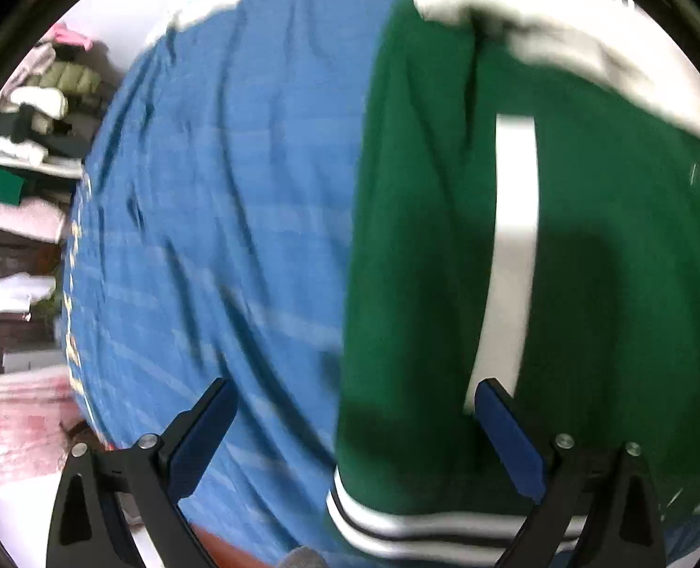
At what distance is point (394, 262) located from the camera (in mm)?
127

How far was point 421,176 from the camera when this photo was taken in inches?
5.19

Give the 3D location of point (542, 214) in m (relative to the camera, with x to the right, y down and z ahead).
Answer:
(0.098, -0.039, 0.121)

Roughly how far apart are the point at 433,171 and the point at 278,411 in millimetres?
170

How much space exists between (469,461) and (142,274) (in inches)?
12.62

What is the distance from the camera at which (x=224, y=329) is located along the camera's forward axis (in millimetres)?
191

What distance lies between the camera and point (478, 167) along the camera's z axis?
0.14m

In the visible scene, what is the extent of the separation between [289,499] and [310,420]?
0.234ft

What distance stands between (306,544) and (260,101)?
14.71 inches

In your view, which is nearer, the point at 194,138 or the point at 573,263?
the point at 573,263

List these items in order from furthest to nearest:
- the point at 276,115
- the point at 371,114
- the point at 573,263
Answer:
the point at 276,115
the point at 371,114
the point at 573,263

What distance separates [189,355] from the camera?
0.664ft

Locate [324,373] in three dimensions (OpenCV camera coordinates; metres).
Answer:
(-0.016, 0.053, 0.164)

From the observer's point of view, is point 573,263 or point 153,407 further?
point 153,407

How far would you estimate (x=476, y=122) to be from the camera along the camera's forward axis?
0.449 ft

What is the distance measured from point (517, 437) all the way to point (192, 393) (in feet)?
0.75

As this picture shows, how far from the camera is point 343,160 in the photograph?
17.6 cm

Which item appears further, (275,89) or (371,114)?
(275,89)

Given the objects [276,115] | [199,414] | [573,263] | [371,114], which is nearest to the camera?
[199,414]

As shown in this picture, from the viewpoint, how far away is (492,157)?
5.21 inches

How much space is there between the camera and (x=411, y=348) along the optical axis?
120mm

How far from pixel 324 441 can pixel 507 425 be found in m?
0.12

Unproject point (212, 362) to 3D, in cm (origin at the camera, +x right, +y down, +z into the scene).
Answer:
(-10.4, 5.7, 19.2)
